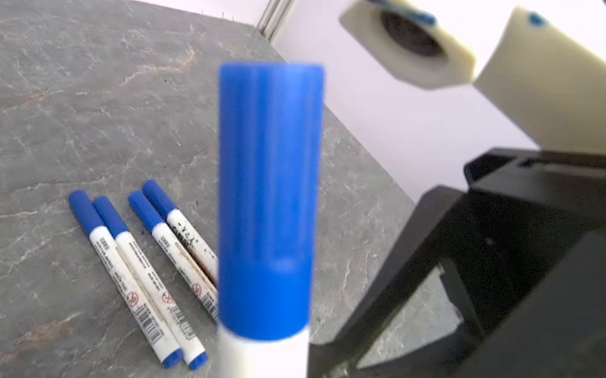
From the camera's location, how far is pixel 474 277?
0.458ft

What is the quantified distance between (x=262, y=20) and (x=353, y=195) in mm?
445

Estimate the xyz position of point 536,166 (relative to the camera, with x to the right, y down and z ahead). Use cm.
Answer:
(6.9, -0.6, 13.1)

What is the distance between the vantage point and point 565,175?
11.9 cm

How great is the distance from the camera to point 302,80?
4.6cm

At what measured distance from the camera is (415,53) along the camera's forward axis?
0.300 ft

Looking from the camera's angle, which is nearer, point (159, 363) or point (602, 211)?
point (602, 211)

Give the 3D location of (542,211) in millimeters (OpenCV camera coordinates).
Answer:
(61, 6, 112)

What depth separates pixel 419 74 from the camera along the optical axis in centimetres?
9.5

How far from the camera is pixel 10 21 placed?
361 mm

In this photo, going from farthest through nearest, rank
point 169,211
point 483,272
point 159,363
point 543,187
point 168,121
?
point 168,121
point 169,211
point 159,363
point 483,272
point 543,187

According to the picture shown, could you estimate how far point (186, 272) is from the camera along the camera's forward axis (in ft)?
0.928

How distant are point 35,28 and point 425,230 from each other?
0.436 metres

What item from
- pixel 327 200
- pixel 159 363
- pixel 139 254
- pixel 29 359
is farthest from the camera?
pixel 327 200

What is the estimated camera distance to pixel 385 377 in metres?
0.137

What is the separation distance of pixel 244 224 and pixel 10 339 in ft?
0.742

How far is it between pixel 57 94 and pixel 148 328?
232mm

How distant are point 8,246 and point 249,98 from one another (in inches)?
10.22

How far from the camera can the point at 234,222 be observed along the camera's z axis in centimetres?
4.8

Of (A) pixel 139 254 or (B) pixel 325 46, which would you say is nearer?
(A) pixel 139 254

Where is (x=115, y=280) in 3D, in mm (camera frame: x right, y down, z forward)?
(-127, 58, 248)

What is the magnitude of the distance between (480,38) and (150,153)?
12.96 inches

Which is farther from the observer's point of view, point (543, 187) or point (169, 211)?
point (169, 211)
